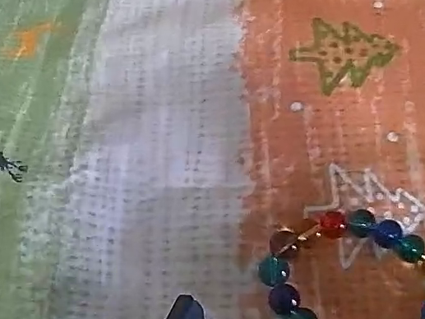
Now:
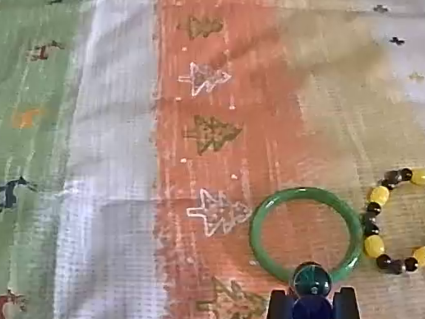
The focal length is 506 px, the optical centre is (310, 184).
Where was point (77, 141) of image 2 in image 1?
[104, 74]
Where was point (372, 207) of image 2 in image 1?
out of view
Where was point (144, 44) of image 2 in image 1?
out of view
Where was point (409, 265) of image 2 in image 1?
out of view
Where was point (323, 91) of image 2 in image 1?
out of view
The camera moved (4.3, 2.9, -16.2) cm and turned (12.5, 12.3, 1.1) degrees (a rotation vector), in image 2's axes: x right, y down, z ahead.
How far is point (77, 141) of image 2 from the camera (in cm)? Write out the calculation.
Same point in image 1: (104, 74)
Lens distortion: too large to triangulate
Estimated depth ≈ 33.8 cm
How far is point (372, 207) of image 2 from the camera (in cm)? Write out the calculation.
Same point in image 1: out of view, so can't triangulate
Estimated depth ≈ 34.5 cm
